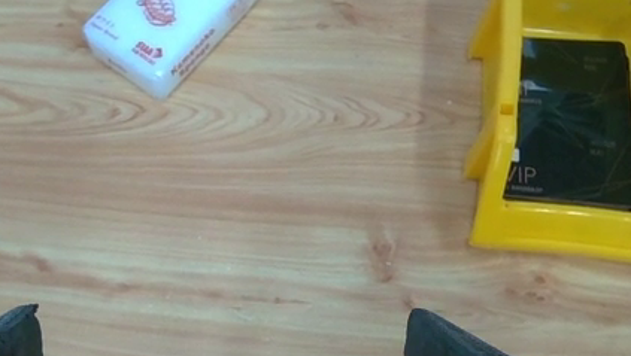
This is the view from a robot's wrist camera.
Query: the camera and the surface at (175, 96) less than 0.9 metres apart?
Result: yep
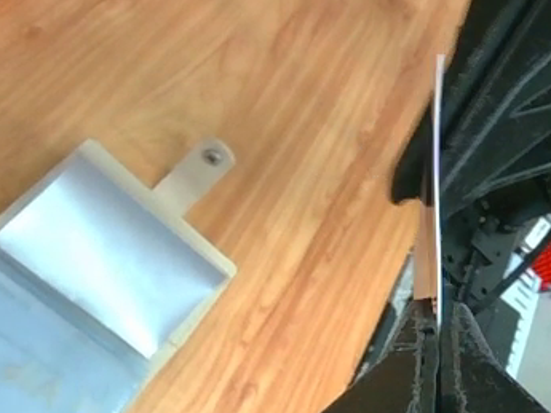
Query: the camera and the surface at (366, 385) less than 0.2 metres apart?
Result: yep
